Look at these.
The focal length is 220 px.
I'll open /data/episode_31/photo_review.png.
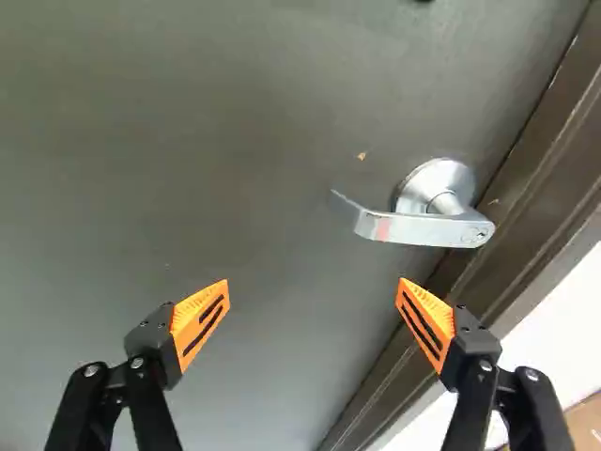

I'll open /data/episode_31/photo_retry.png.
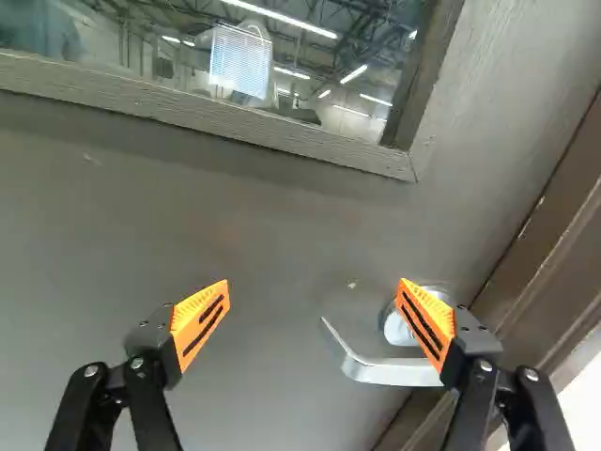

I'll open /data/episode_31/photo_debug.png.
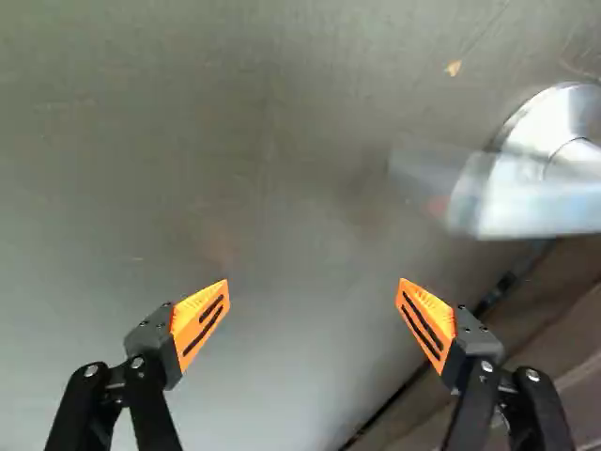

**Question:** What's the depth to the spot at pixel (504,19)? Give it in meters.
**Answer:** 0.146

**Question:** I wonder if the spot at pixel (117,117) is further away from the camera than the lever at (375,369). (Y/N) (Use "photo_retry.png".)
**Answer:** N

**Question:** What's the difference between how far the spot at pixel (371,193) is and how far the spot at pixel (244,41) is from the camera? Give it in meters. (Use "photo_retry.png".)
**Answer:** 0.047

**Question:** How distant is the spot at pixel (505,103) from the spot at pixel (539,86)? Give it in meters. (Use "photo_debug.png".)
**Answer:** 0.030

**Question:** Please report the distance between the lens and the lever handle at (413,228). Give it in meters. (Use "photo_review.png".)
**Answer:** 0.177

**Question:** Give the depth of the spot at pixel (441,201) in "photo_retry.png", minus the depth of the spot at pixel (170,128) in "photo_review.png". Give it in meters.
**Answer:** 0.029

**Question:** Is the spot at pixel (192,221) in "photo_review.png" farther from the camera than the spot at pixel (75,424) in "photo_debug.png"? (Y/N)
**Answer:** Y

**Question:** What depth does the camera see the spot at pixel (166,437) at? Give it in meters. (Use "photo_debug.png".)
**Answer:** 0.077

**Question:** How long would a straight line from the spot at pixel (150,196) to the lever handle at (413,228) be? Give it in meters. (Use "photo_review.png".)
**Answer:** 0.230

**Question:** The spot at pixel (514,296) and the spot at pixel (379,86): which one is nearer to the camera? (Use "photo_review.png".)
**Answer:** spot at pixel (379,86)

